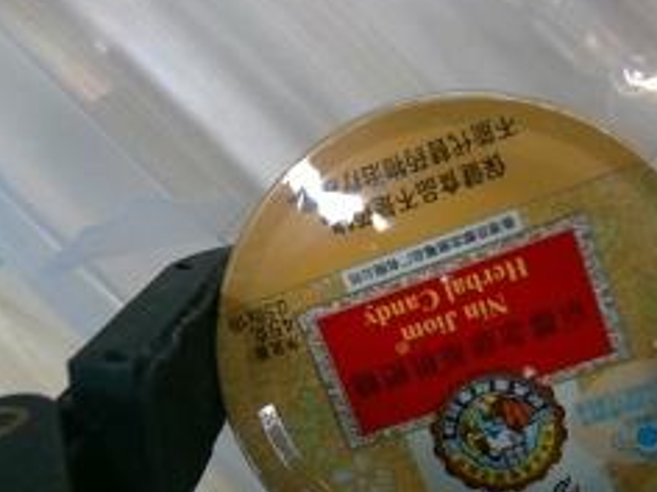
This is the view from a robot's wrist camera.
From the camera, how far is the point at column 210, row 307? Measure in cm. 8.2 centimetres.
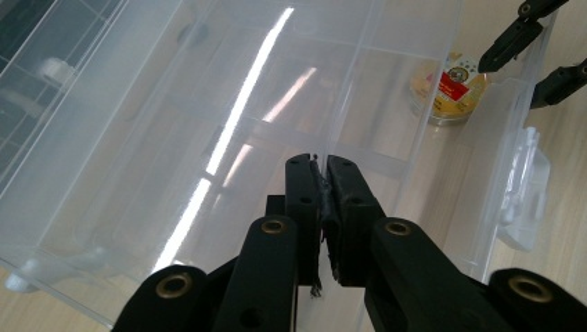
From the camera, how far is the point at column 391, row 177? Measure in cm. 28.6 centimetres.
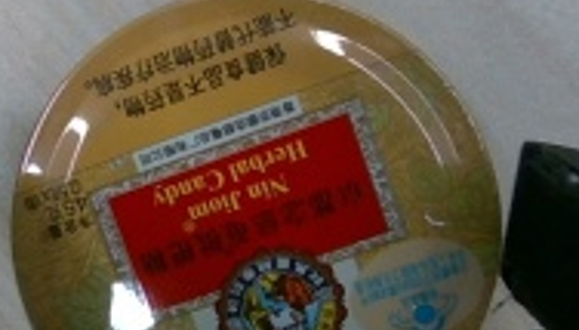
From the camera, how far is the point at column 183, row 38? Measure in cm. 9.2 centimetres.
